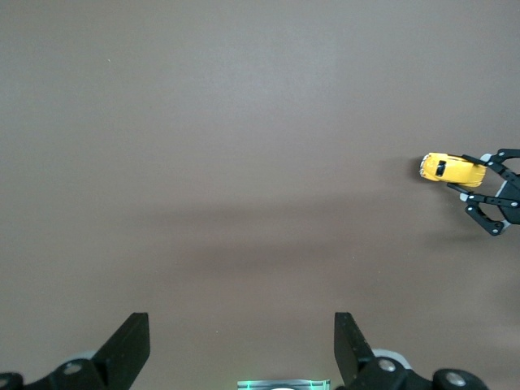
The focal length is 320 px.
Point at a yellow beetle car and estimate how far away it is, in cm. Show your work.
Pixel: (439, 166)
Edge pixels: (421, 164), (484, 174)
Span in the image = √((484 - 421)² + (174 - 164)²) = 64 px
Physical span ≈ 10.2 cm
Distance from the camera = focal length × physical span / span in the image = 320 × 10.2 / 64 = 51.0 cm
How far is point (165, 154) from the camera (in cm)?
55.7
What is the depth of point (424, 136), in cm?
55.9
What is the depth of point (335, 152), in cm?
56.2
